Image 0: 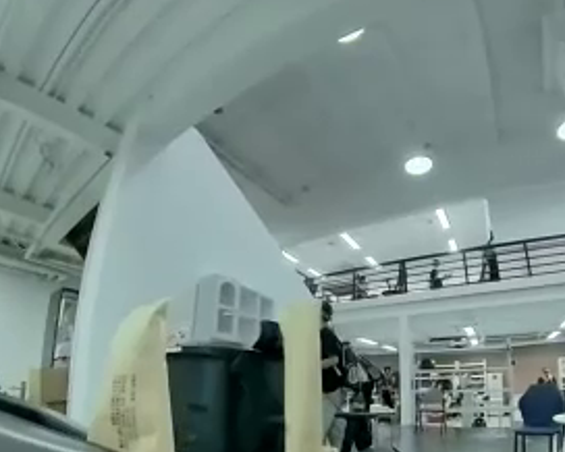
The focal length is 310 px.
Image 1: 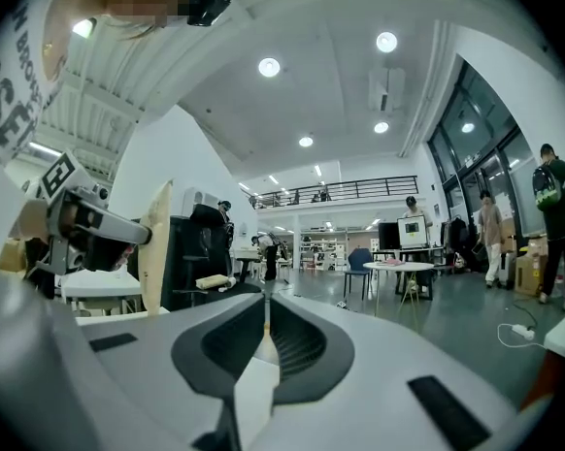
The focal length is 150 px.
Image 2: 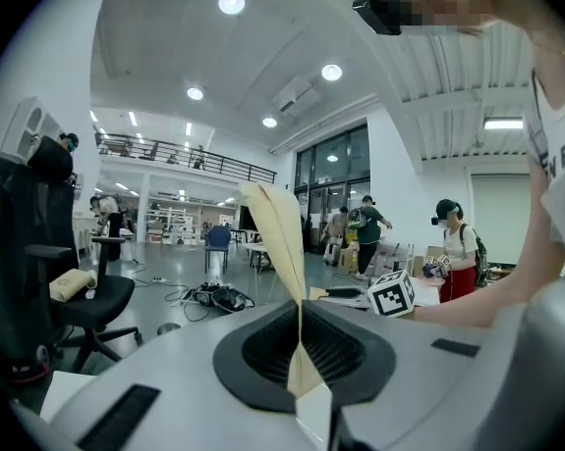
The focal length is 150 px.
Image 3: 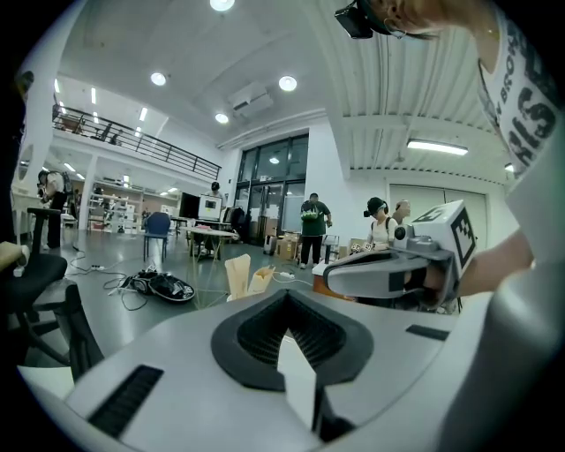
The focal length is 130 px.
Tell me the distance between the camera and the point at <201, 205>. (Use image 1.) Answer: 1.31 metres
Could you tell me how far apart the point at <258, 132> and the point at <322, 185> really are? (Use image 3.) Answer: 3.66 metres
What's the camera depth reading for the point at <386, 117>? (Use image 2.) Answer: 3.01 metres
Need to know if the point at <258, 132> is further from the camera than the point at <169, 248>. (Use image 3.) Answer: yep
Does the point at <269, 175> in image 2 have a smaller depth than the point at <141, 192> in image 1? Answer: nope
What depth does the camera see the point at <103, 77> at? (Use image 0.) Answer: 1.95 metres
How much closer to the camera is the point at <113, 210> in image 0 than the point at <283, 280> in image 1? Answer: 1.82 metres
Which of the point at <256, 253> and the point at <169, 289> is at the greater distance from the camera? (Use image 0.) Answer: the point at <256, 253>
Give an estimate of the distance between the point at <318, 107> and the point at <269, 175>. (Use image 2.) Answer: 3.67 metres
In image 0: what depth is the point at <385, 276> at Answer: 7.27 metres
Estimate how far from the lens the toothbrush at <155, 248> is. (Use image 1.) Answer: 0.14 metres
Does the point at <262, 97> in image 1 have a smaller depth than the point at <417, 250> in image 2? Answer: nope
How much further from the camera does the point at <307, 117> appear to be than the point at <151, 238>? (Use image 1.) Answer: 4.75 metres
